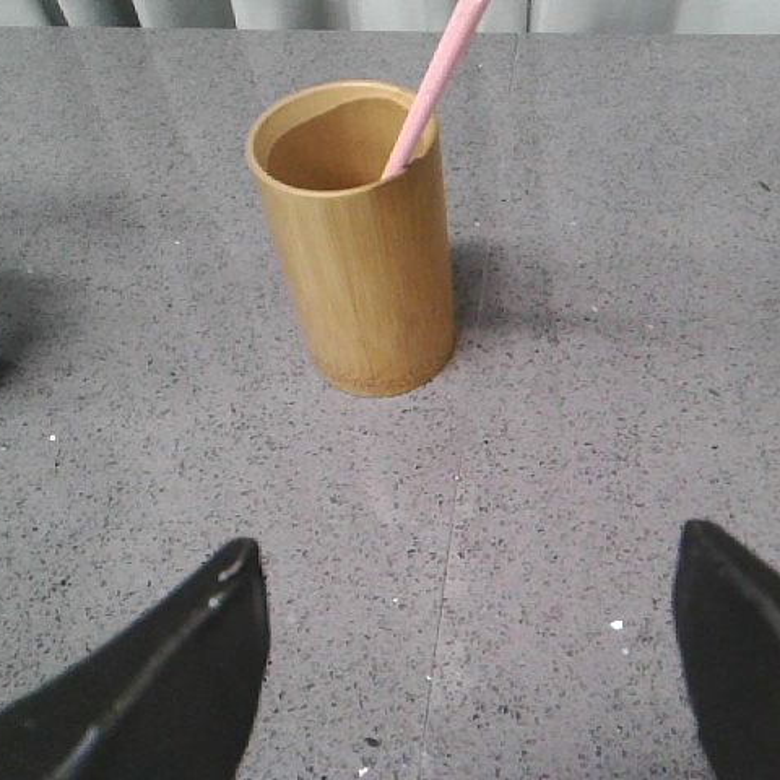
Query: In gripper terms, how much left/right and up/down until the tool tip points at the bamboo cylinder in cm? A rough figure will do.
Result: Roughly 5cm to the left and 1cm up.
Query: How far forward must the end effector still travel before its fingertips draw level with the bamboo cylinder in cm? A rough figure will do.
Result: 22cm from the fingertips.
